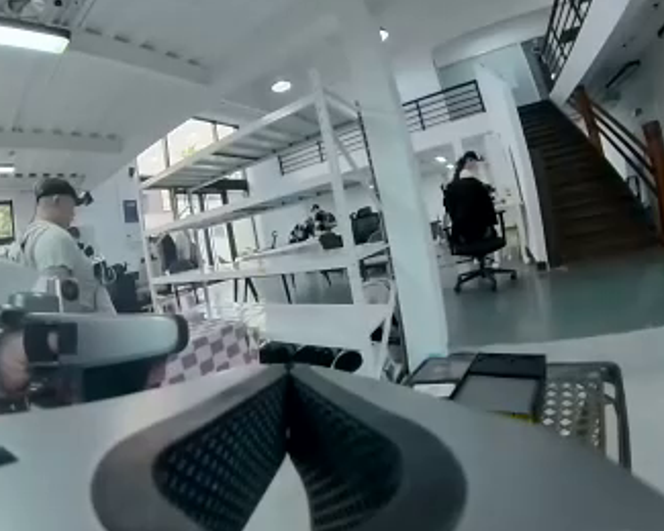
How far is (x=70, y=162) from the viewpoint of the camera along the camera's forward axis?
11.067 feet

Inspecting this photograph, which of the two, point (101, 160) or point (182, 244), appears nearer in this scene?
point (101, 160)

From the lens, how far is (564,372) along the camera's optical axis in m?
0.794

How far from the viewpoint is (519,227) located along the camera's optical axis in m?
3.556

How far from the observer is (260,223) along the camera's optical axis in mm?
8192

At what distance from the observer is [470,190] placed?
3.076m

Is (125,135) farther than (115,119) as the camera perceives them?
Yes

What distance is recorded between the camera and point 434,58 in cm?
653.1

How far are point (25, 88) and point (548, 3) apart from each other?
893.8 centimetres

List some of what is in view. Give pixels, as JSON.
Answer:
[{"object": "table", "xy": [575, 405]}]

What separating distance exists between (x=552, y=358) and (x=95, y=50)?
3.573 metres

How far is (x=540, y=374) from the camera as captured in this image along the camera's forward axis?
0.709m

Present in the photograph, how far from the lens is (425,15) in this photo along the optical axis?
17.222 ft

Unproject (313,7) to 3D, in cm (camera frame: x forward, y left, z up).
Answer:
(169.4, 9.0, 179.5)

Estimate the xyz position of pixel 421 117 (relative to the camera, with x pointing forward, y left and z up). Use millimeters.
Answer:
(6642, -2195, 3428)

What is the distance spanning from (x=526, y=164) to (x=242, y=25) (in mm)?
3097

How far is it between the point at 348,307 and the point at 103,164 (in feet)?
13.448
